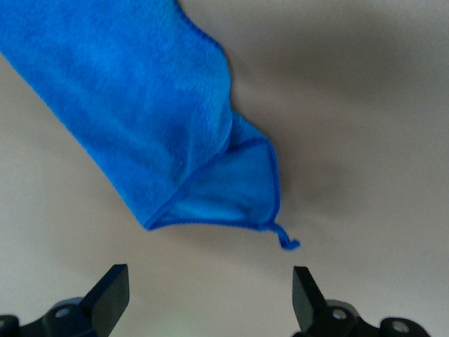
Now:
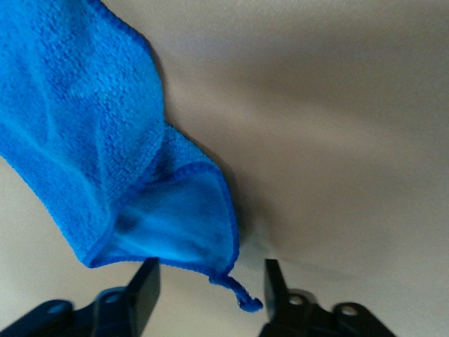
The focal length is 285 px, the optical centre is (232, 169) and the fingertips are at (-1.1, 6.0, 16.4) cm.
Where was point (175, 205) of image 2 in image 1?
[228, 173]
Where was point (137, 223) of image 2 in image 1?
[193, 190]
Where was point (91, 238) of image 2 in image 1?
[157, 203]
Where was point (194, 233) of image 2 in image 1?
[240, 196]
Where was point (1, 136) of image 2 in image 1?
[80, 122]
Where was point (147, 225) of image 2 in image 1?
[200, 191]
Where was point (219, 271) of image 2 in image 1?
[261, 224]
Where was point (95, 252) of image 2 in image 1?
[158, 216]
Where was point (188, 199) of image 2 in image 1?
[240, 167]
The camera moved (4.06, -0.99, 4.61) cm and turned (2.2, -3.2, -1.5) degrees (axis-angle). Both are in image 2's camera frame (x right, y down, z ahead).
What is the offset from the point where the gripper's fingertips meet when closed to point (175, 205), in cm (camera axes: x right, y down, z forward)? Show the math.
Match in image 1: (228, 173)
Lens distortion: small
Corrected for the turn = (228, 173) rotated by (-2.2, 3.2, 1.5) degrees = (244, 184)
Disparity in x = 244 - 175 = 69 px
Pixels from centre = 244 - 232 = 12 px
Depth = (focal length · move right - pixels from centre · move ahead) / disparity = (285 · 4.06 - 12 · 4.61) / 69 = (1157.1 - 55.32) / 69 = 1101.78 / 69 = 16.0 cm
Right of the camera = (x - centre x) · depth / focal length = (175 - 232) · 16.0 / 285 = -3.2 cm
Down from the camera = (y - centre y) · depth / focal length = (205 - 169) · 16.0 / 285 = 2.0 cm
From the fingertips = (right, down, depth) - fingertips = (-3.2, 2.0, 16.0) - (-1.1, 6.0, 16.4) = (-2.1, -4.0, -0.4) cm
Between the fingers? no
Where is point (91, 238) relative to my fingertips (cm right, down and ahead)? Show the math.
Match in image 1: (157, 203)
Lens distortion: small
Corrected for the turn = (157, 203) rotated by (-2.2, 3.2, 1.5) degrees = (172, 212)
Disparity in x = 172 - 91 = 81 px
Pixels from centre = 172 - 232 = -60 px
Depth = (focal length · move right - pixels from centre · move ahead) / disparity = (285 · 4.06 - (-60) · 4.61) / 81 = (1157.1 - (-276.6)) / 81 = 1433.7 / 81 = 17.7 cm
Right of the camera = (x - centre x) · depth / focal length = (91 - 232) · 17.7 / 285 = -8.8 cm
Down from the camera = (y - centre y) · depth / focal length = (238 - 169) · 17.7 / 285 = 4.3 cm
From the fingertips = (right, down, depth) - fingertips = (-8.8, 4.3, 17.7) - (-1.1, 6.0, 16.4) = (-7.7, -1.7, 1.3) cm
Between the fingers? no
